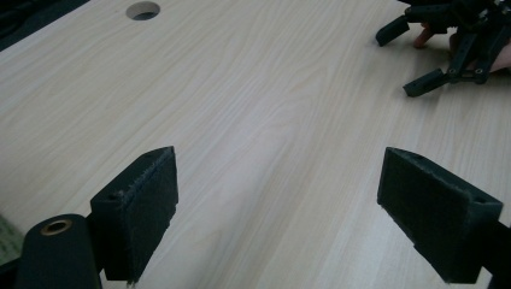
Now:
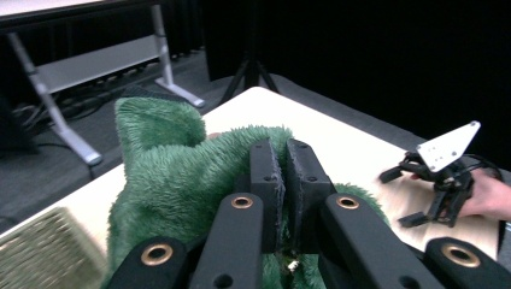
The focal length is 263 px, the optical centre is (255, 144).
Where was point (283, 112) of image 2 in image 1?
out of view
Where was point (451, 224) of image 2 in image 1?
[482, 78]
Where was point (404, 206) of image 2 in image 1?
[408, 72]
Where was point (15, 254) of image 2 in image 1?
out of view
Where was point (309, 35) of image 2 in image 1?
out of view
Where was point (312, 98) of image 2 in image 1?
out of view
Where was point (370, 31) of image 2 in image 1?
out of view
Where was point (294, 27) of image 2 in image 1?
out of view
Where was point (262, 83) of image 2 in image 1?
out of view
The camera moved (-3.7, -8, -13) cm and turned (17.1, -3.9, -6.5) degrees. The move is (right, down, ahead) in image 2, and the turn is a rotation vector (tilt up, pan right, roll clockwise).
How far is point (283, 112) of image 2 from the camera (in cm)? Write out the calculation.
Same point in image 1: out of view, so can't triangulate
Depth ≈ 66.4 cm
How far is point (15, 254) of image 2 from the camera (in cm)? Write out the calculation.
Same point in image 1: out of view, so can't triangulate
Depth ≈ 27.9 cm
